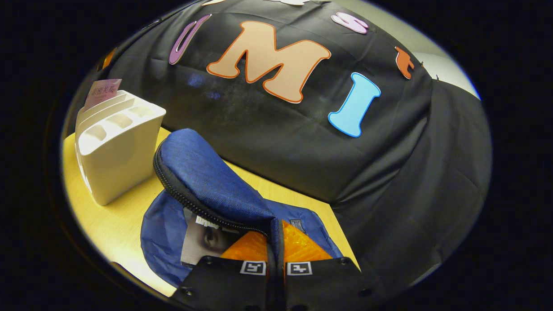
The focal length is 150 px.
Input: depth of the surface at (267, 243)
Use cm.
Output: 8.9
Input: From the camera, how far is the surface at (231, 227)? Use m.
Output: 0.102
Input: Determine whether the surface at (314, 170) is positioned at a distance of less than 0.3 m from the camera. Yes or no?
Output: No.
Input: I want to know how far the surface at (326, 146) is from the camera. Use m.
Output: 0.540
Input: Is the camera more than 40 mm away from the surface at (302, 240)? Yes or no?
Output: Yes.
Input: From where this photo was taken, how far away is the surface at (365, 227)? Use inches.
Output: 25.0
